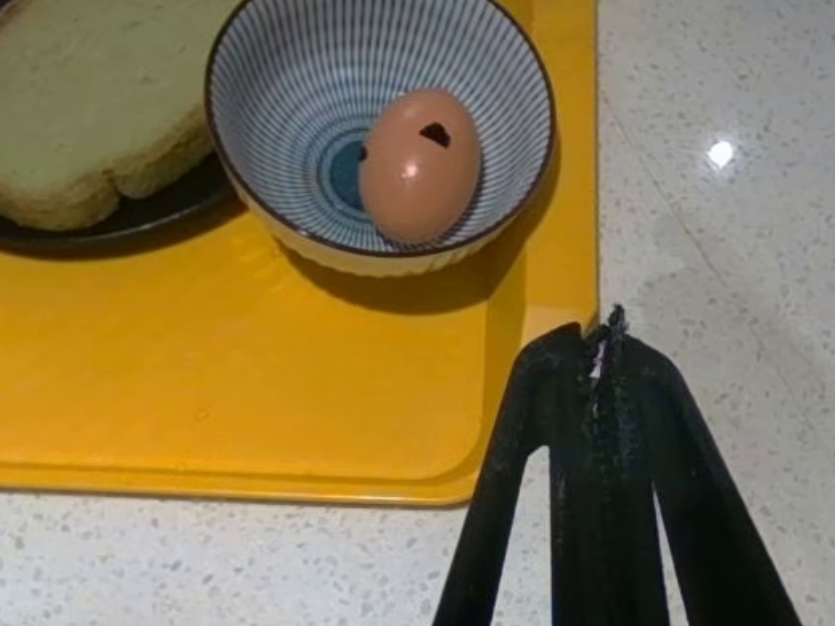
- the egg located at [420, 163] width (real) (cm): 4.0
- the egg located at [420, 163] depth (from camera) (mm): 339
